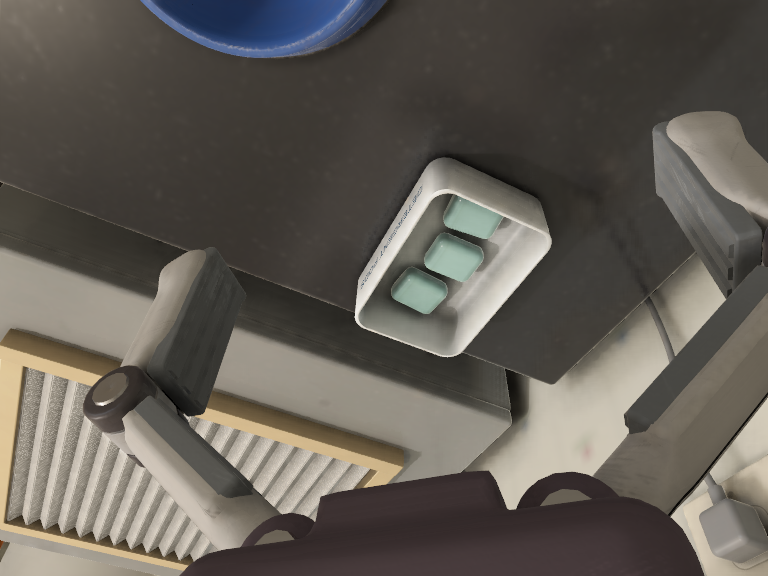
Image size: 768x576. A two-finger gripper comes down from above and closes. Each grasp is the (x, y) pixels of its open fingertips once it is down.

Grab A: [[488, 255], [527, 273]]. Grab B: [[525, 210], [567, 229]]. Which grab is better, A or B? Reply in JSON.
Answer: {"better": "A", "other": "finger_hits_object"}

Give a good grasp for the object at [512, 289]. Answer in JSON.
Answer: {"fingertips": [[376, 229], [447, 259]]}

